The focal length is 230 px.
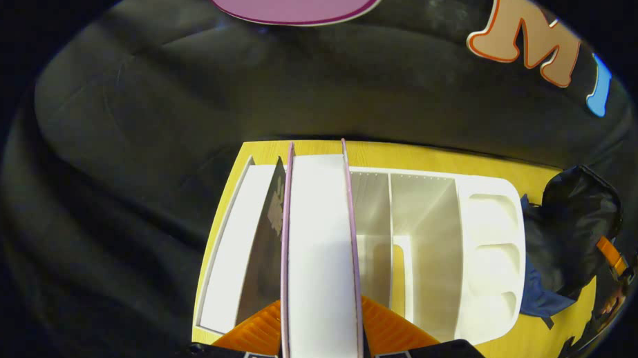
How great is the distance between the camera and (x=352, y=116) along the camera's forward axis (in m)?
0.41

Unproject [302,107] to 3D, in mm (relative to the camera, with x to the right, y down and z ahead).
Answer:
(-31, -151, 392)

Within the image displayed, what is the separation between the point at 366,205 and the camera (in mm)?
310

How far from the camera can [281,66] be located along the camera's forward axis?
0.31 metres

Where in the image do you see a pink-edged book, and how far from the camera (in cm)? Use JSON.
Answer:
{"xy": [321, 277], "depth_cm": 9.5}

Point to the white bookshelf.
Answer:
(489, 250)

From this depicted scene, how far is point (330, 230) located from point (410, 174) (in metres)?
0.18

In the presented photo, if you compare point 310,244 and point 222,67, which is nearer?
point 310,244

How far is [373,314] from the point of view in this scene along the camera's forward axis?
91 millimetres

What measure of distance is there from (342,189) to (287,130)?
35.6 cm

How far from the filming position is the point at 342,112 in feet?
1.31

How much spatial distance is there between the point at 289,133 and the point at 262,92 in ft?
0.42

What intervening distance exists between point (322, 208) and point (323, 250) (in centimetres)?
2.7

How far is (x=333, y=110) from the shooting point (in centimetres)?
39.7

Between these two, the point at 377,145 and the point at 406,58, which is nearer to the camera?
the point at 406,58

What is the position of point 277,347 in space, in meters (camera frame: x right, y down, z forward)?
(-0.018, 0.078, 0.065)

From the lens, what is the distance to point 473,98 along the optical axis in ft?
1.01

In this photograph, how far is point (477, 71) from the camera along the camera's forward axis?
0.25 metres

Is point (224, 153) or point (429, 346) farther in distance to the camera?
point (224, 153)
